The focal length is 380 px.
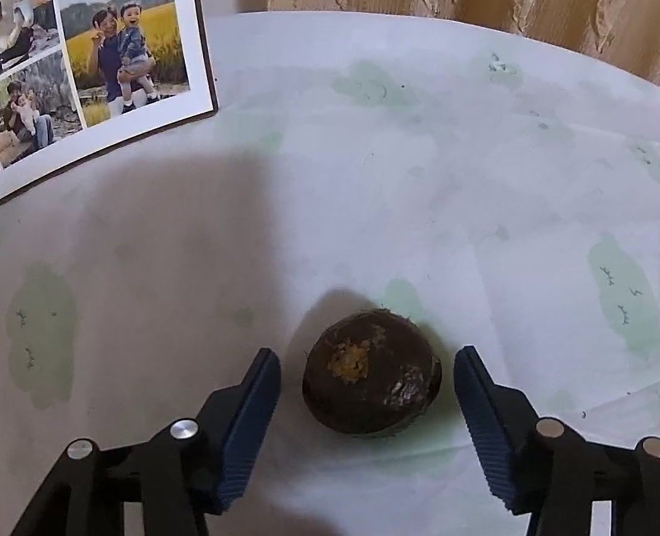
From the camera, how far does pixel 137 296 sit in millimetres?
141

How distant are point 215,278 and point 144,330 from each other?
0.036 meters

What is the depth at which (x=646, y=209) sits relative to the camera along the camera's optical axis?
0.177 metres

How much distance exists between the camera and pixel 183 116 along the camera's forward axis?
0.659 ft

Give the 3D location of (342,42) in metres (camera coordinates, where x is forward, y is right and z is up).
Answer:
(0.246, 0.006, 0.169)

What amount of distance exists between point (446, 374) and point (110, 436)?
0.407 feet

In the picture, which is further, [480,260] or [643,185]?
[643,185]

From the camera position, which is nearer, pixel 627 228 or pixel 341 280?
pixel 341 280

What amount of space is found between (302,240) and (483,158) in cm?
11.2

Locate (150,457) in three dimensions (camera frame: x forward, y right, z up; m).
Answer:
(0.068, -0.040, -0.041)

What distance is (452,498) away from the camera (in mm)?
102

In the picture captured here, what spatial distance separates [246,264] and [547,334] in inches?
4.97

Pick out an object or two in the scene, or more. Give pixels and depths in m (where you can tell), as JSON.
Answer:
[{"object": "photo calendar", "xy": [40, 62]}, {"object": "dark brown fruit", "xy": [372, 374], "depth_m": 0.104}, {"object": "bench", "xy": [493, 172], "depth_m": 0.184}]

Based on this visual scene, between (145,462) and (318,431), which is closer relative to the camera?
(145,462)

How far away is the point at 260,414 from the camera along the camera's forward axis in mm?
97

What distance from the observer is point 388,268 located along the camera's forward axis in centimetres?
15.0

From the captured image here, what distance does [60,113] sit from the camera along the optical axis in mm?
164

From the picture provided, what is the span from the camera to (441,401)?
12.1cm
